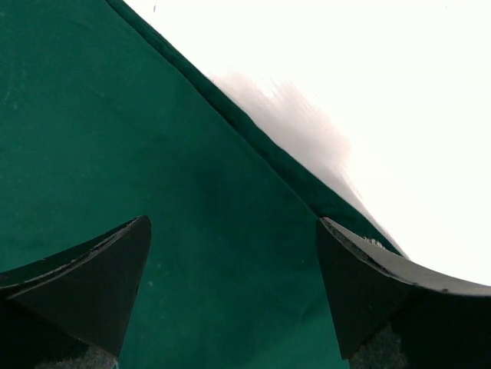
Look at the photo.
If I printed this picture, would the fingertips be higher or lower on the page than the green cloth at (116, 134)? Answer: lower
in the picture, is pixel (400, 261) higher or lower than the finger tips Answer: lower
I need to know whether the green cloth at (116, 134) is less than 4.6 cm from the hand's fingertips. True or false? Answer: false
